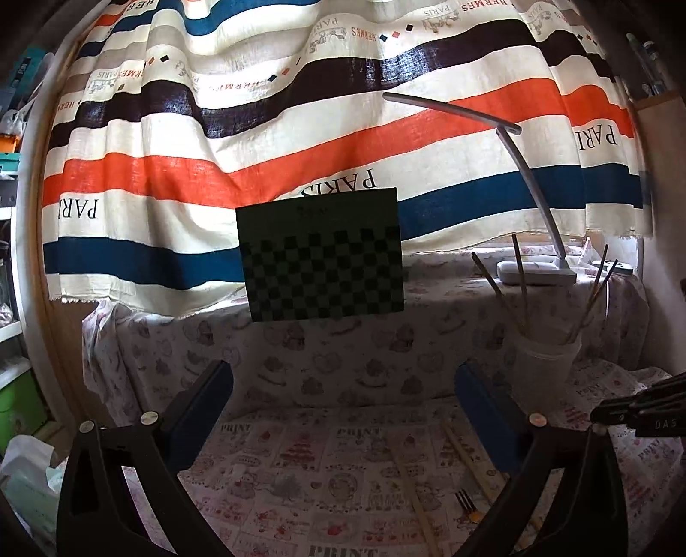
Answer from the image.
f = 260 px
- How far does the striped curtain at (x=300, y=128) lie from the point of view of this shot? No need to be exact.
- 30 cm
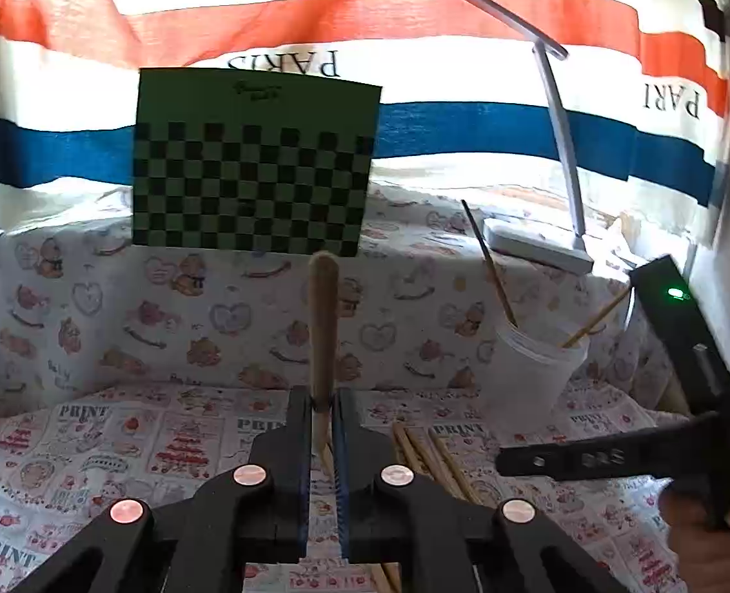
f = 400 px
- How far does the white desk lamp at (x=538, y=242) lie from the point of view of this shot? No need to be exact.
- 40 cm
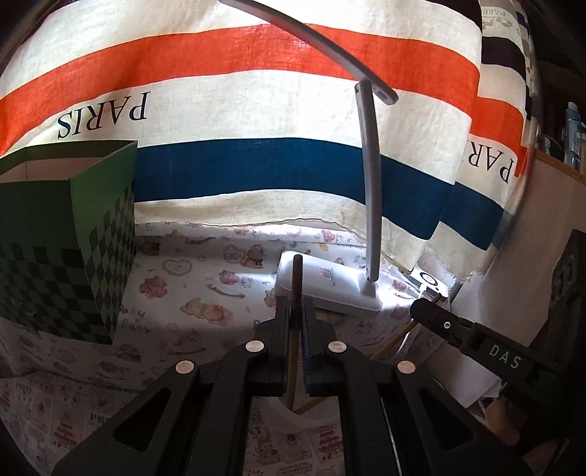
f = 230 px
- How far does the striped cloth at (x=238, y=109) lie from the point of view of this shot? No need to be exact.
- 20 cm
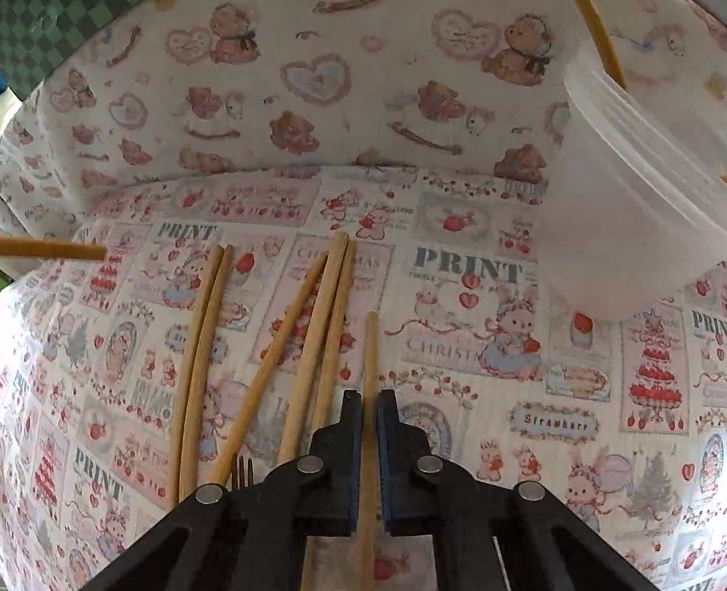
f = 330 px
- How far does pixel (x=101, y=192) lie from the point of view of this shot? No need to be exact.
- 23 cm
